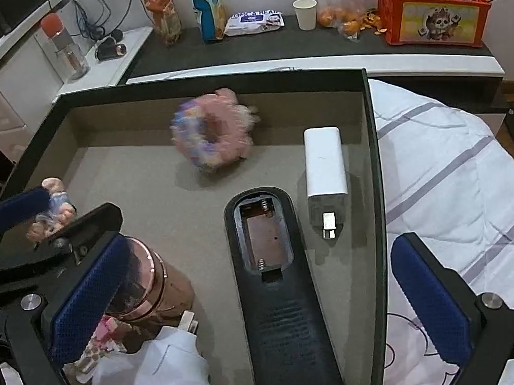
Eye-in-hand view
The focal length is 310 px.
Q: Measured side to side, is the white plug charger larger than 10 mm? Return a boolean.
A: true
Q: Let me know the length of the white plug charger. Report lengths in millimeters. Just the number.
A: 69
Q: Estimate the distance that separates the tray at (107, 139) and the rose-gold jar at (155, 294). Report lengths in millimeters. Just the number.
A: 193
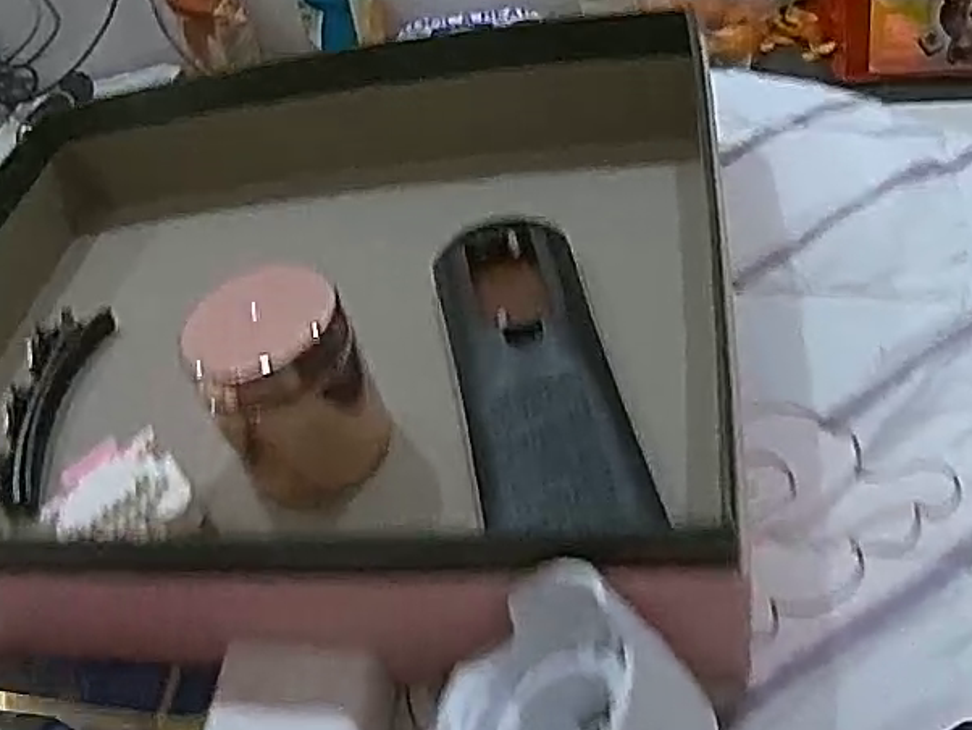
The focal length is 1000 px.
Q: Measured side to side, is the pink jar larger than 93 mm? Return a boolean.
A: false
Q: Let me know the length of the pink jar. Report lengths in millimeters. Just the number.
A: 68
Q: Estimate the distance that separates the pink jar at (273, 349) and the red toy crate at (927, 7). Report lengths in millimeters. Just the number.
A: 920
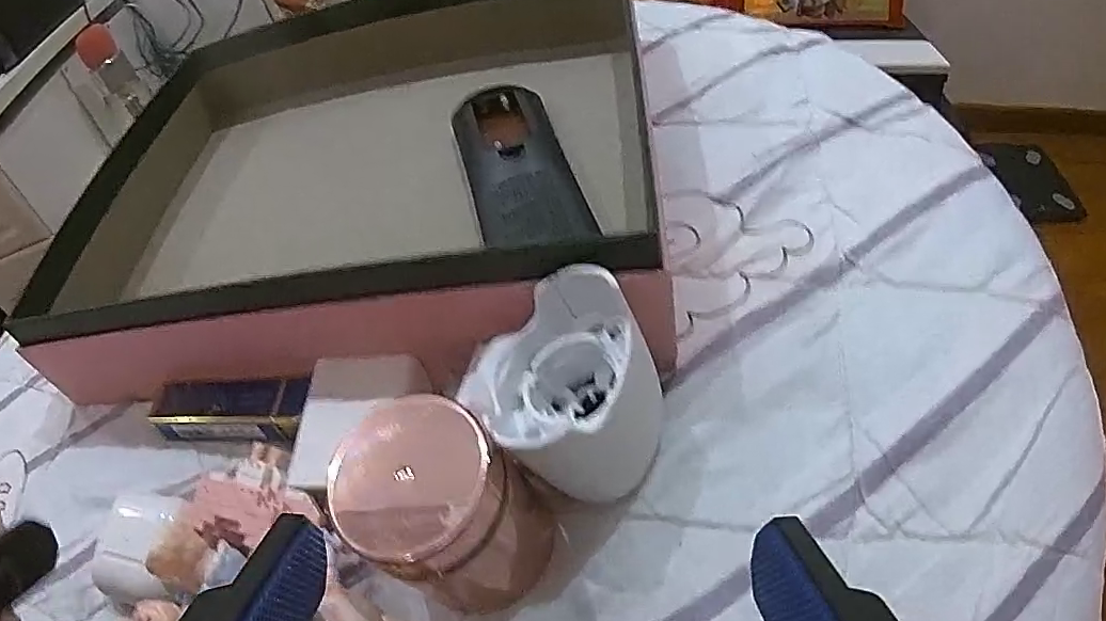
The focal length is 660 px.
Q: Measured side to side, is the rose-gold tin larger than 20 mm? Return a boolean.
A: true
